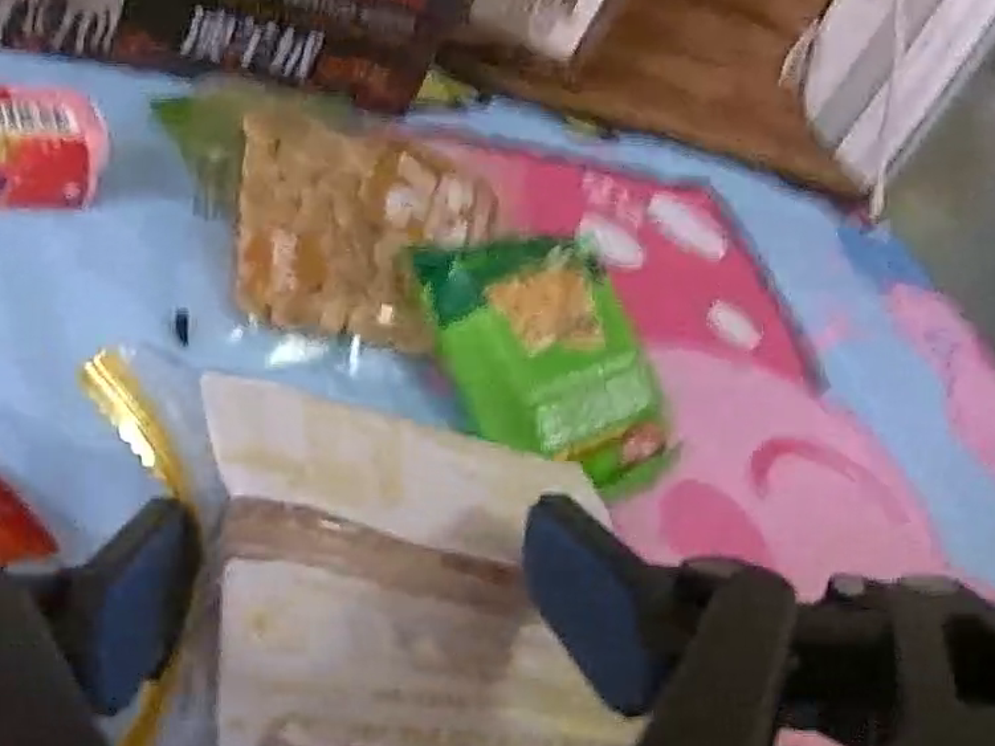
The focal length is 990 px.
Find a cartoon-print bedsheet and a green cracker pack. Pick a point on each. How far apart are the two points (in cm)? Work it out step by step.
Cartoon-print bedsheet: at (853, 429), depth ≈ 33.6 cm
Green cracker pack: at (545, 363), depth ≈ 23.9 cm
Offset across the image ≈ 14.2 cm
Depth offset = 33.6 - 23.9 = 9.7 cm
Total distance = sqrt(offset across the image^2 + depth offset^2) = sqrt(14.2^2 + 9.7^2) = 17.2 cm
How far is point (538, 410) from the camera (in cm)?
23.0
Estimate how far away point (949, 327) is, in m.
0.48
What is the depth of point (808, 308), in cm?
40.2
